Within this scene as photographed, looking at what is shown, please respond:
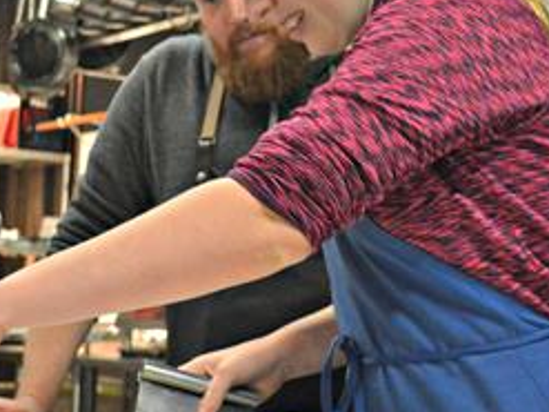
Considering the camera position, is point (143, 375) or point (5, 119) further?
point (5, 119)

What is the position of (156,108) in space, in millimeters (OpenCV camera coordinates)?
(-208, -173, 2323)

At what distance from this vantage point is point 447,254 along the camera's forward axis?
1286mm

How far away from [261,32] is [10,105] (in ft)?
15.3

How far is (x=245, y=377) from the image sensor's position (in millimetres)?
1594

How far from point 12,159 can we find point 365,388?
18.4 ft

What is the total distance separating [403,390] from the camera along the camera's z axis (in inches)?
52.5

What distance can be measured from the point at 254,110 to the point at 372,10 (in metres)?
0.86

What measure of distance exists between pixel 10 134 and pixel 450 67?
555 centimetres

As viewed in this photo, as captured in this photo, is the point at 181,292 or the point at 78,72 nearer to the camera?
the point at 181,292

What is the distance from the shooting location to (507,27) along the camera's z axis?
1238mm

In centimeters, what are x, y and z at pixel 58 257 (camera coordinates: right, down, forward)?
(-18, 4, 112)

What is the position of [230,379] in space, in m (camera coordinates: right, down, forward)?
(-0.05, 0.20, 1.56)

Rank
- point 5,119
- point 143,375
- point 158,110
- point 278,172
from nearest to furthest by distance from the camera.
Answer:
point 278,172 < point 143,375 < point 158,110 < point 5,119

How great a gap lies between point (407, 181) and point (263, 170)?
203 millimetres

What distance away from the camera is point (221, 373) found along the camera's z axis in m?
1.55

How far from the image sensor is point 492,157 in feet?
4.20

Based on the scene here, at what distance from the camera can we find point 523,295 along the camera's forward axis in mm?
1292

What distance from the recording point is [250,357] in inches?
63.1

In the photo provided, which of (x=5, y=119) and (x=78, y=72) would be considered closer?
(x=78, y=72)

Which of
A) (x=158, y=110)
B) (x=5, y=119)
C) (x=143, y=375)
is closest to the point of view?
(x=143, y=375)

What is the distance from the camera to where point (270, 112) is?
2198 mm

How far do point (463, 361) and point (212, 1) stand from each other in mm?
992
